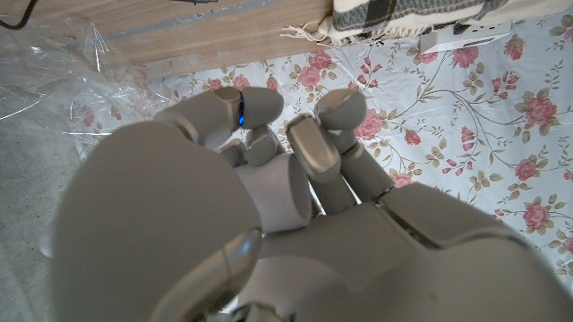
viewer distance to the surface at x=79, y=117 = 736 millimeters
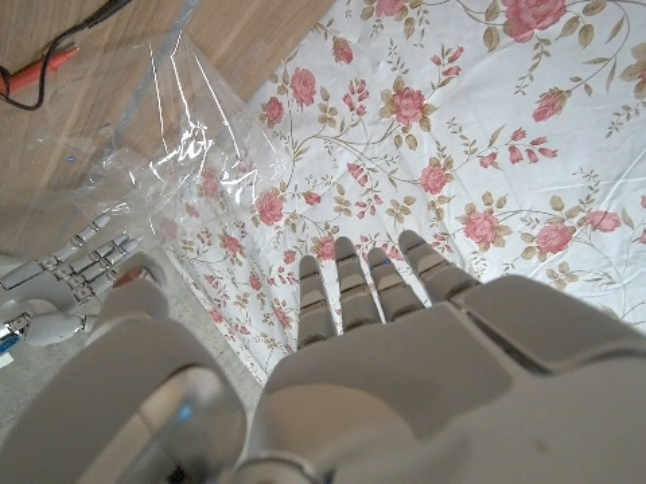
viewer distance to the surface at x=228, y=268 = 909 millimeters
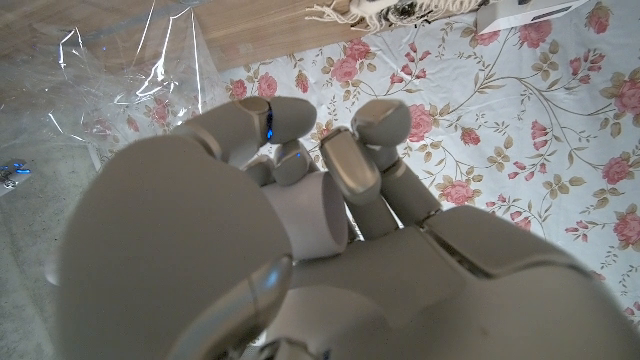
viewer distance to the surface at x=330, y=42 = 509 millimeters
